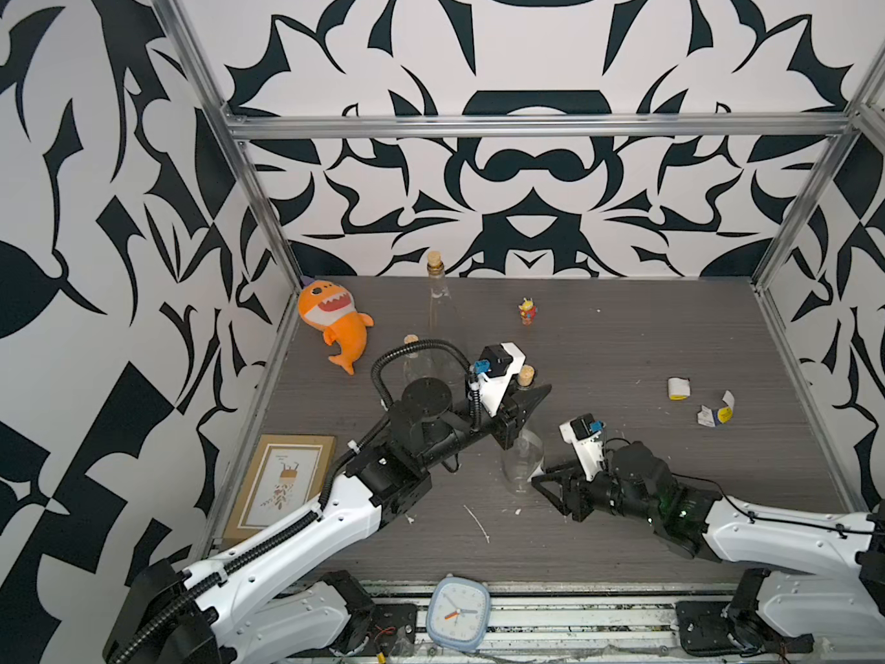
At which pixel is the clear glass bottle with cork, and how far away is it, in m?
(438, 325), 0.906 m
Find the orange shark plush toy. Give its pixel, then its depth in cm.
(344, 327), 106.3 cm
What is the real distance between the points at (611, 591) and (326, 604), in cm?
45.3
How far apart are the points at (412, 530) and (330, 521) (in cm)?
38.9
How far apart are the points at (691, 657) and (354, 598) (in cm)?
49.7
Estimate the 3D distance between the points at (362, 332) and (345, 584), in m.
0.543
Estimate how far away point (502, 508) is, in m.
0.876
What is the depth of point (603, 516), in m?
0.714
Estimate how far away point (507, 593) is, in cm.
81.1
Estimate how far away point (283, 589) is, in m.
0.478
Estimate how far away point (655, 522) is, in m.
0.644
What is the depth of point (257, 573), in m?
0.446
